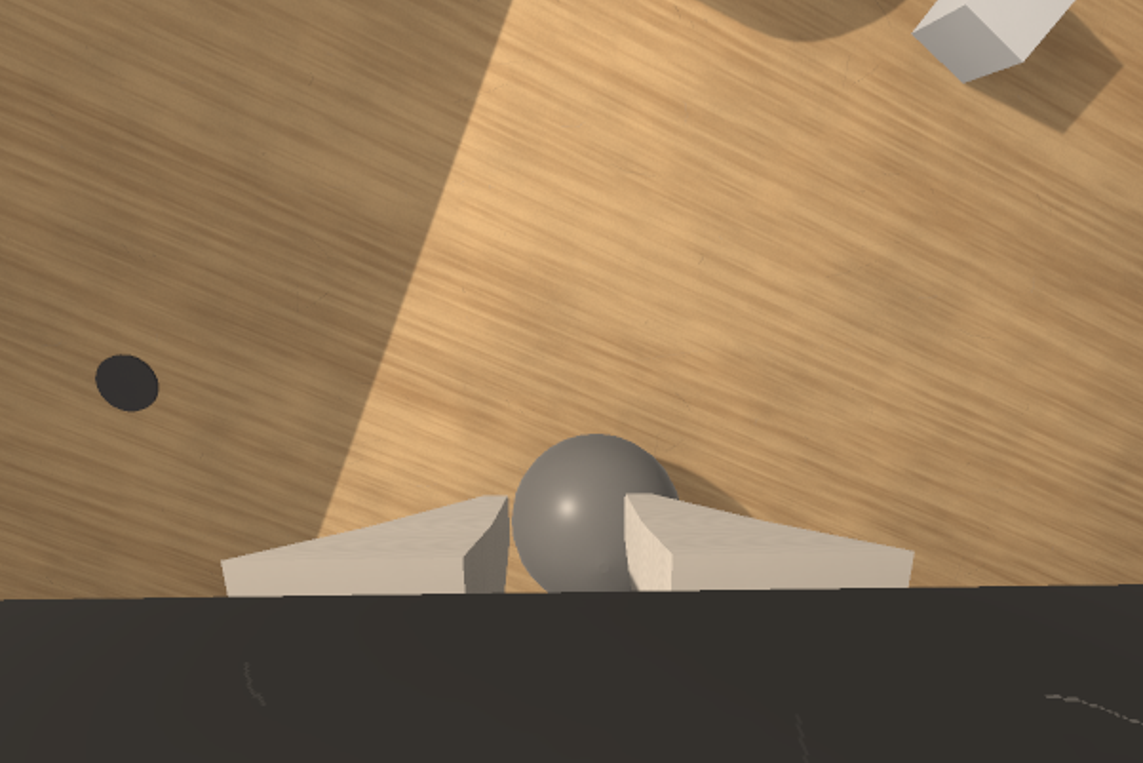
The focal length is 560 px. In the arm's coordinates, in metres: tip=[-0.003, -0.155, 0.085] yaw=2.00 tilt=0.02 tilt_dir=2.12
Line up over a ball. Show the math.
Ball: pixel (582, 512)
Where the gripper would land: (558, 357)
Error right in the image ≈ 0.007 m
Error up in the image ≈ -0.040 m
Image right, in the arm's axes = (cos(yaw), sin(yaw)) = (cos(2.00), sin(2.00)) = (-0.416, 0.909)
Image up, in the arm's axes = (-sin(yaw), cos(yaw)) = (-0.909, -0.416)
Move = error right * image right + error up * image up = 0.007 * (-0.416, 0.909) + (-0.040) * (-0.909, -0.416) = (0.033, 0.023) m
Target = tip + move = (-0.003, -0.155) + (0.033, 0.023) = (0.030, -0.132) m
Length of the move = sqrt(0.033^2 + 0.023^2) = 0.040 m
Lined up already (within 0.02 m)? 0.040 >= 0.02, so no
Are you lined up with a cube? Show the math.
Cube: pixel (1001, 6)
Where the gripper would land: (558, 357)
Error right in the image ≈ 0.145 m
Error up in the image ≈ 0.123 m
Image right, in the arm's axes = (cos(yaw), sin(yaw)) = (cos(2.00), sin(2.00)) = (-0.416, 0.909)
Image up, in the arm's axes = (-sin(yaw), cos(yaw)) = (-0.909, -0.416)
Move = error right * image right + error up * image up = 0.145 * (-0.416, 0.909) + 0.123 * (-0.909, -0.416) = (-0.172, 0.081) m
Target = tip + move = (-0.003, -0.155) + (-0.172, 0.081) = (-0.175, -0.074) m
Length of the move = sqrt((-0.172)^2 + 0.081^2) = 0.190 m
Lined up (within 0.02 m)? 0.190 >= 0.02, so no
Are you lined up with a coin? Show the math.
Coin: pixel (126, 383)
Where the gripper would land: (558, 357)
Error right in the image ≈ -0.181 m
Error up in the image ≈ -0.007 m
Image right, in the arm's axes = (cos(yaw), sin(yaw)) = (cos(2.00), sin(2.00)) = (-0.416, 0.909)
Image up, in the arm's axes = (-sin(yaw), cos(yaw)) = (-0.909, -0.416)
Move = error right * image right + error up * image up = -0.181 * (-0.416, 0.909) + (-0.007) * (-0.909, -0.416) = (0.082, -0.162) m
Target = tip + move = (-0.003, -0.155) + (0.082, -0.162) = (0.079, -0.317) m
Length of the move = sqrt(0.082^2 + (-0.162)^2) = 0.182 m
Lined up (within 0.02 m)? 0.182 >= 0.02, so no
